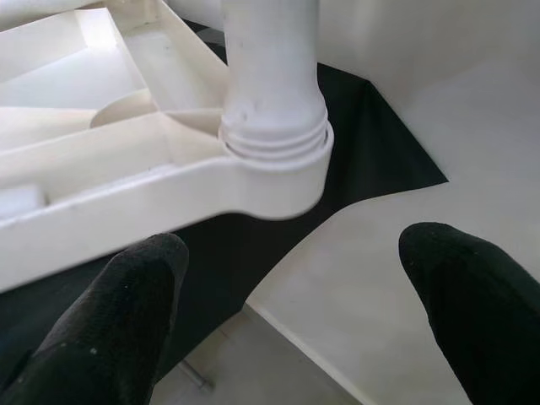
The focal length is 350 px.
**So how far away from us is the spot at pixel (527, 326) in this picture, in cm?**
Around 6.2 cm

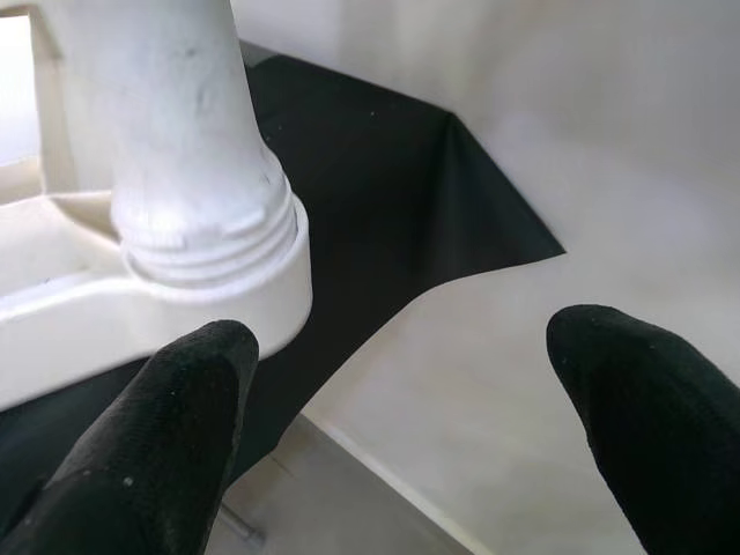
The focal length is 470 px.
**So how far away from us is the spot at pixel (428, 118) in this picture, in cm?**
Around 34.9 cm

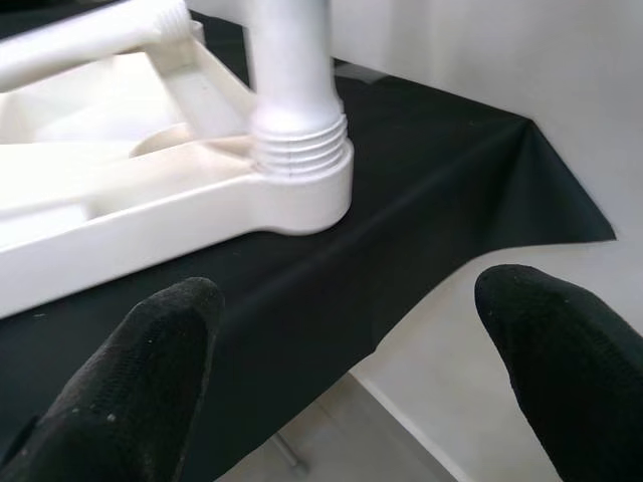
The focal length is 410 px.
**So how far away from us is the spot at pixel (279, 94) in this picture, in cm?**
Around 23.0 cm

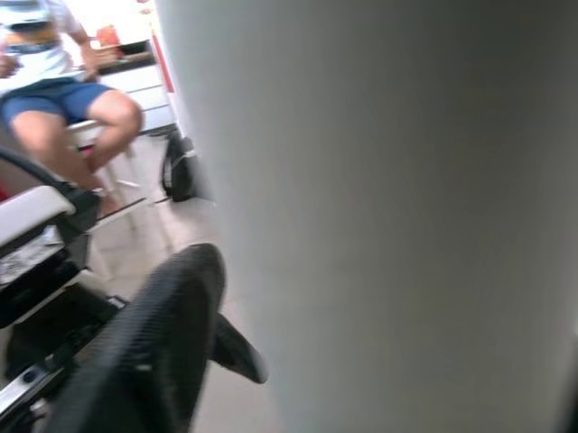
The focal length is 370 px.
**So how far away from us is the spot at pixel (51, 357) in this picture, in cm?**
Around 16.8 cm

